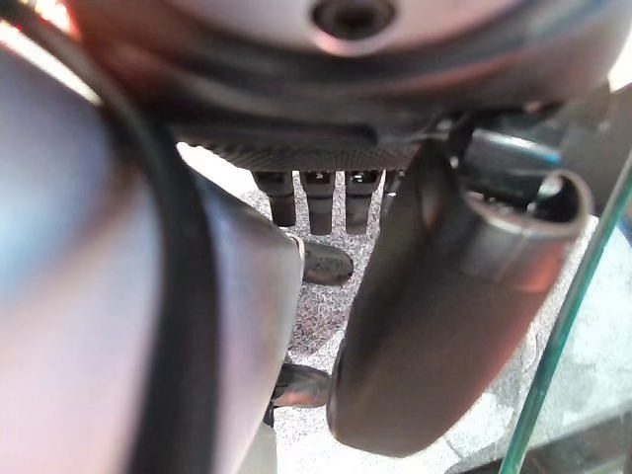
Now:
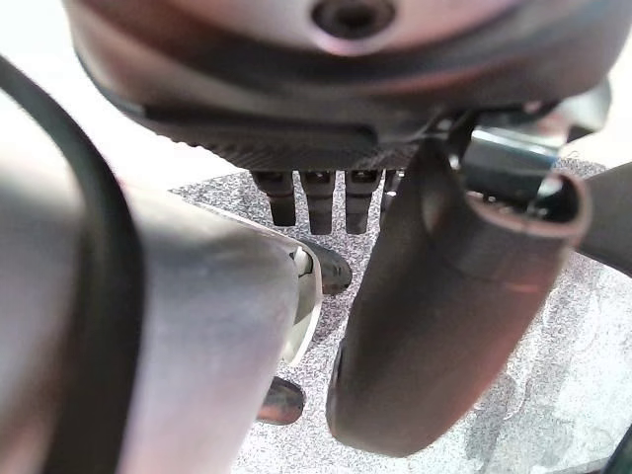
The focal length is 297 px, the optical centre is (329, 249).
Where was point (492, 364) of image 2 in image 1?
on the gripper
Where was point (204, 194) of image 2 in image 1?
hidden
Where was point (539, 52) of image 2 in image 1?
on the gripper
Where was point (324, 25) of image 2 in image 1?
on the gripper
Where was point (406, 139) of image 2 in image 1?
on the gripper
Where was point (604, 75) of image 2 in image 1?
on the gripper
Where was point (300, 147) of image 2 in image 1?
on the gripper
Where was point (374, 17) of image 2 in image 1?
on the gripper
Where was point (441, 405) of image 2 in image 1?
on the gripper
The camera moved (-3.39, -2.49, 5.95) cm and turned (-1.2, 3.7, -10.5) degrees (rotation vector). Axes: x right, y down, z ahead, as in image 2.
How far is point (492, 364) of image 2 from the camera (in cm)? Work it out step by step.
In image 1: it moves with the camera, so can't triangulate
Depth ≈ 7.3 cm
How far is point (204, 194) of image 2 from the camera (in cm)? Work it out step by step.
In image 1: hidden, so can't triangulate
Depth ≈ 49.0 cm
